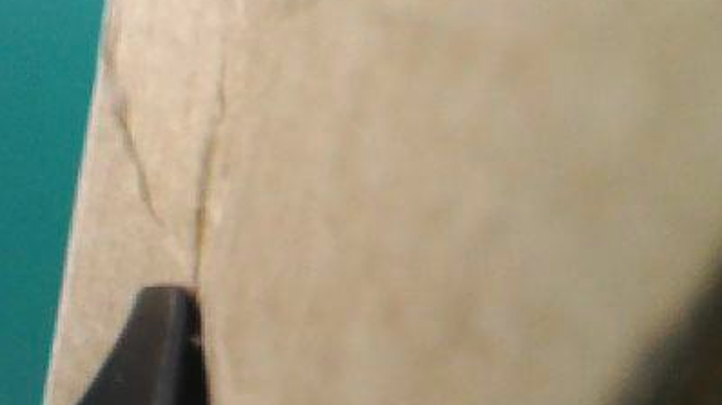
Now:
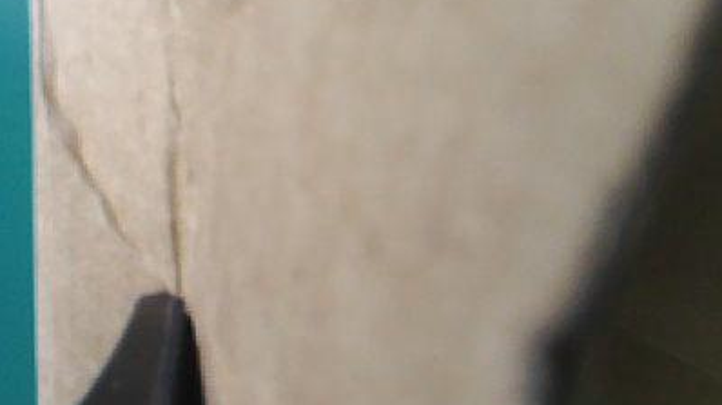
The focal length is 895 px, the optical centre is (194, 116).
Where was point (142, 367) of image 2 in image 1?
on the gripper
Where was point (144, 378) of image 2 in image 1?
on the gripper
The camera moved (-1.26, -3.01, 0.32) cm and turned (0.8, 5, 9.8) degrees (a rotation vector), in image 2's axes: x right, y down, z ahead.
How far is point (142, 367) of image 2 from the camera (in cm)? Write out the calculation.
Match in image 1: it moves with the camera, so can't triangulate
Estimated depth ≈ 9.3 cm
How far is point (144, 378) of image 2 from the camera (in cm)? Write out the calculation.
Match in image 1: it moves with the camera, so can't triangulate
Estimated depth ≈ 9.1 cm
